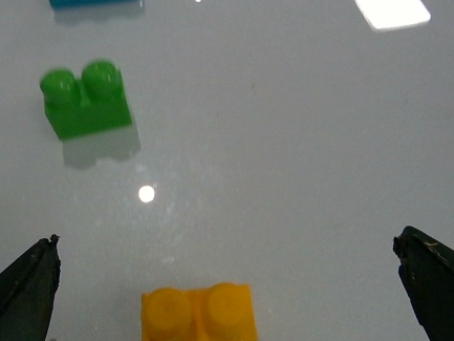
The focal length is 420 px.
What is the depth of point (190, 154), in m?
0.337
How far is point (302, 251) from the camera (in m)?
0.287
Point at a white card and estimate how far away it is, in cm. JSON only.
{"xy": [390, 5], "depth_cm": 42.4}
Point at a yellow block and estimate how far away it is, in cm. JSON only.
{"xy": [199, 316], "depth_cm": 22.1}
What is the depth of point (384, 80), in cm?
37.0
